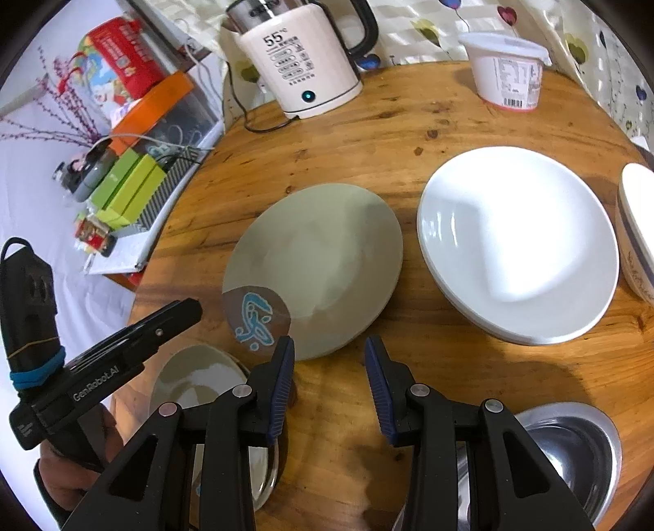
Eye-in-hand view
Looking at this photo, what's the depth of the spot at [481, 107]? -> 20.9 cm
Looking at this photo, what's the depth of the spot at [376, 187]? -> 21.1 cm
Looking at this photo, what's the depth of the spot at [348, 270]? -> 17.3 cm
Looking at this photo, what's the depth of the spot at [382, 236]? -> 16.5 cm
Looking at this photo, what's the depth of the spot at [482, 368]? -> 11.8 cm
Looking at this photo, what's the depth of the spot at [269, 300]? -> 18.8 cm
